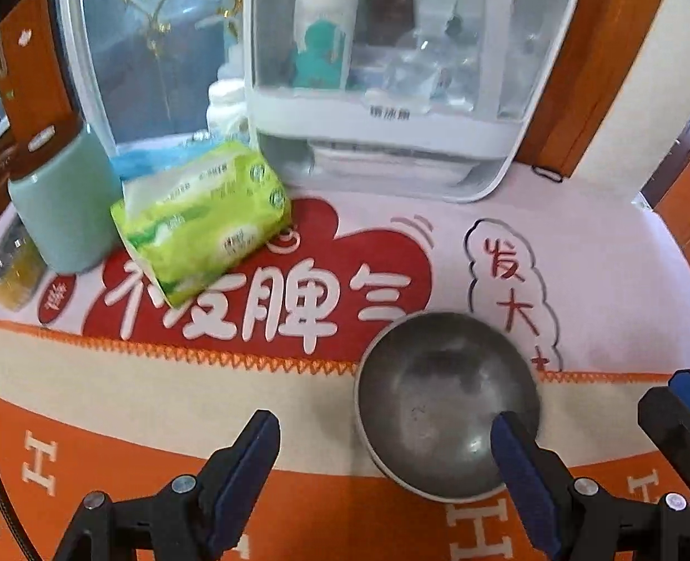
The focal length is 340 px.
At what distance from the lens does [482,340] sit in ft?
0.620

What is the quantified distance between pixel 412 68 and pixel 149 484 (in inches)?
14.65

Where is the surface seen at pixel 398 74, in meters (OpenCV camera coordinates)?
(0.040, -0.179, 0.253)

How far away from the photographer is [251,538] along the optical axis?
0.521ft

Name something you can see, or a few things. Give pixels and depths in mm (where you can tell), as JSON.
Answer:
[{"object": "green tissue pack", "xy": [206, 224], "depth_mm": 238}, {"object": "small jar", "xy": [12, 274]}, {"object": "teal canister", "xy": [65, 213]}, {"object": "small steel bowl", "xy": [448, 404], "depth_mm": 186}]

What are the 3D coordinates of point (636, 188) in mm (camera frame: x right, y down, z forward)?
(484, -182, 409)

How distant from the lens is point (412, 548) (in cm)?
15.8

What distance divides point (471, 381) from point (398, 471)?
0.236 ft

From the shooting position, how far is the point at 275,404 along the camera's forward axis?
213 millimetres

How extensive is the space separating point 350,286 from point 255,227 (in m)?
0.089

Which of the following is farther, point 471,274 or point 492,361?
point 471,274

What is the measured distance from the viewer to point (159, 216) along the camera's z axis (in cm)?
22.4

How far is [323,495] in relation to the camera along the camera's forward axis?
0.586 ft

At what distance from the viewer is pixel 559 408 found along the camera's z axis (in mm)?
214

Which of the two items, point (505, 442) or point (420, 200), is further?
point (420, 200)

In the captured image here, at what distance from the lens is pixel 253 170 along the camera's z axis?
0.879ft

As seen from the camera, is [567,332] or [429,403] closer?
[429,403]

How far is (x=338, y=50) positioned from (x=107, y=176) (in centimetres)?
23.2
